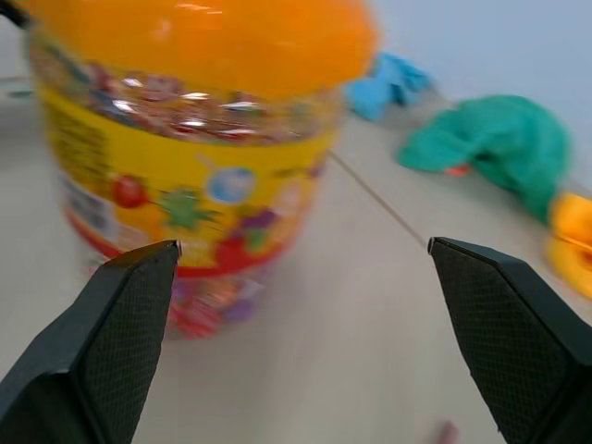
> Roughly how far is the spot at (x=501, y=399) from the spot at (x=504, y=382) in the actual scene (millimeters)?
around 4 millimetres
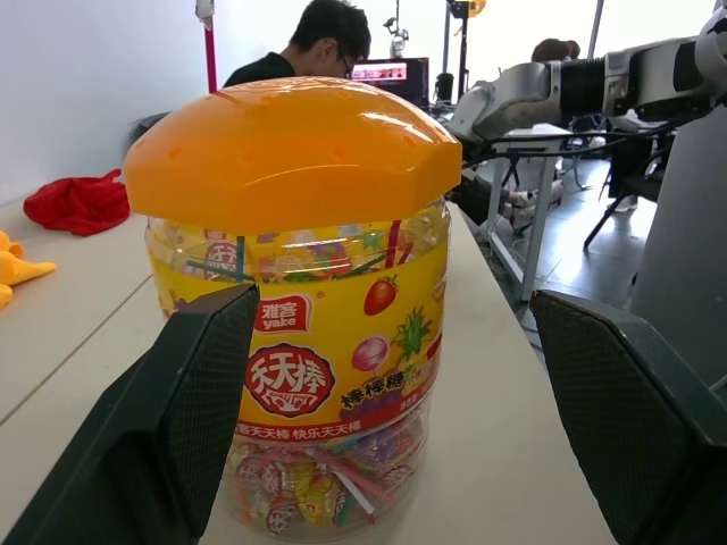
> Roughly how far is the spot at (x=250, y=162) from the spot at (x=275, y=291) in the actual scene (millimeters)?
around 37 millimetres
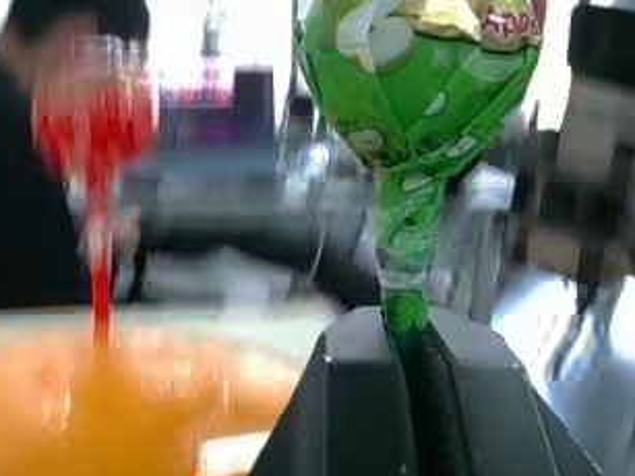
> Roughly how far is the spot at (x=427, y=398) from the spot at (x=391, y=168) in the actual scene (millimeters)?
around 27 millimetres
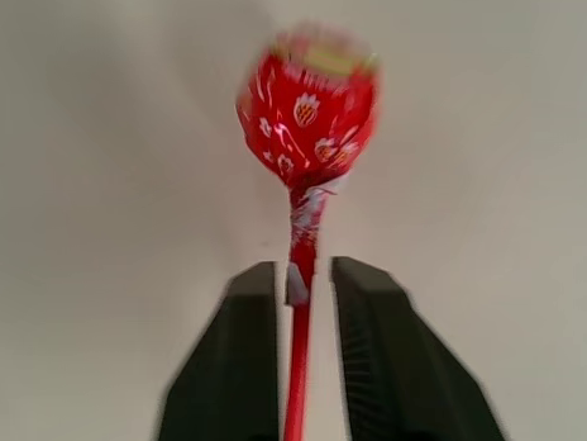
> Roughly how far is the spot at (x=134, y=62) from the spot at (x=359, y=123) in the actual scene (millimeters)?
around 54 millimetres
